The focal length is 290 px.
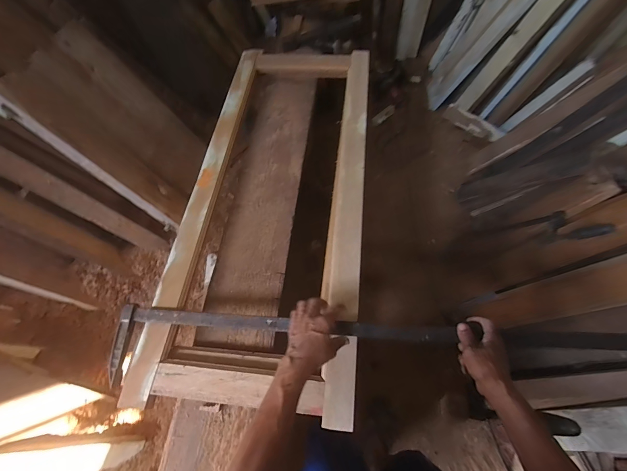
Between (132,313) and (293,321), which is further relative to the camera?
(132,313)

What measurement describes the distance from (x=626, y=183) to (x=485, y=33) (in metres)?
1.01

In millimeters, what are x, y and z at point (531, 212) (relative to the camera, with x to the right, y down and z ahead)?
(893, -95, 1205)

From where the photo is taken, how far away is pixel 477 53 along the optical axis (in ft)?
5.10

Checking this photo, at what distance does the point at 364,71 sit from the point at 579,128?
740mm

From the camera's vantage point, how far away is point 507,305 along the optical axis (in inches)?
50.12

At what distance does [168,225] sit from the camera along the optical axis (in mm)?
1192

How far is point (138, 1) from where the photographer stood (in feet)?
4.50

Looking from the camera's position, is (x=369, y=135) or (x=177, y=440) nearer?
(x=177, y=440)

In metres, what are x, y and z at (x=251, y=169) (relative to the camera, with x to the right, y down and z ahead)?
(-0.199, -0.211, 0.947)

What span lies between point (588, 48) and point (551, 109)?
0.35m

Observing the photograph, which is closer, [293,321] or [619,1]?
[293,321]

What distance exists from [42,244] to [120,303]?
1.087 feet

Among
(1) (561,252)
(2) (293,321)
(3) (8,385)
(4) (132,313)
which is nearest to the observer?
(2) (293,321)

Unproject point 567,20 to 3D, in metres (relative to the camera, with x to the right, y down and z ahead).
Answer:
(1.058, -0.895, 1.226)

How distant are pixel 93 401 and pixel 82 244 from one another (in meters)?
0.55

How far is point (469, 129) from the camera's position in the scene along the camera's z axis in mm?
1792

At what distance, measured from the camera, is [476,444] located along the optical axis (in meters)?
1.14

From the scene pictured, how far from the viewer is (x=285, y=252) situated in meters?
0.81

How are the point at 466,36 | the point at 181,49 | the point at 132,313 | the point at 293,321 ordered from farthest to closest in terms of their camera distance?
the point at 466,36
the point at 181,49
the point at 132,313
the point at 293,321

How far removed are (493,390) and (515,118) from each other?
1.61 m

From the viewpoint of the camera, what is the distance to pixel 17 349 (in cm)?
92.7

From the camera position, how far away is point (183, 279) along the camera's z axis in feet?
2.38
